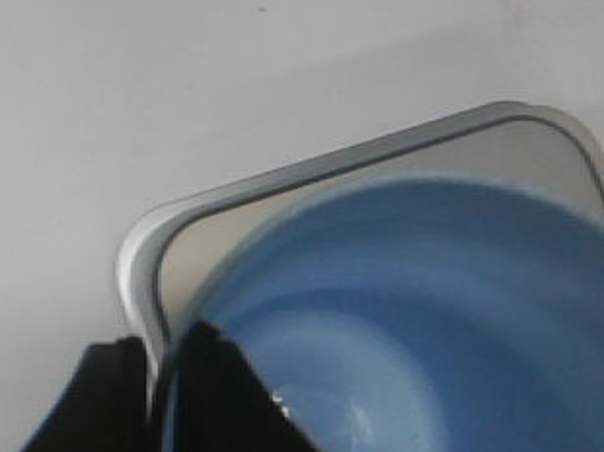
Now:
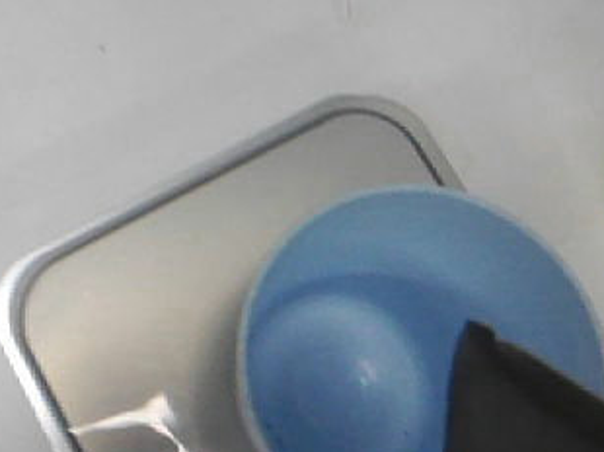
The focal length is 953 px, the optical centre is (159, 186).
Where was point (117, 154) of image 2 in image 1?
[258, 118]
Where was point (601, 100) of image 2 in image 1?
out of view
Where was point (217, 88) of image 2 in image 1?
[370, 68]
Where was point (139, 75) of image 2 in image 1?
[291, 38]
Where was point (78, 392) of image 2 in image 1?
hidden
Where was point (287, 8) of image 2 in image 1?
out of view
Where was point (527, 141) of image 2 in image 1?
out of view
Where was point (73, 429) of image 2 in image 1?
hidden
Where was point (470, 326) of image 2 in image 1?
on the gripper
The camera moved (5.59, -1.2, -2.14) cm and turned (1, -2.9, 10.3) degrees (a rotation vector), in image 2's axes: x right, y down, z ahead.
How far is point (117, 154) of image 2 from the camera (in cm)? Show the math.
Same point in image 1: (258, 118)
Lens distortion: small
Corrected for the turn = (258, 118) rotated by (-1, 2.9, -10.3) degrees = (294, 113)
Parallax in x = 294 - 117 = 177 px
Pixels from centre = 294 - 159 = 135 px
Depth = (focal length * move right - pixels from centre * move ahead) / parallax = (953 * 5.59 - 135 * (-2.14)) / 177 = (5327.27 - (-288.9)) / 177 = 5616.17 / 177 = 31.7 cm
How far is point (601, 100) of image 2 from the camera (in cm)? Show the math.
Same point in image 1: out of view, so can't triangulate
Depth by eye ≈ 32.8 cm
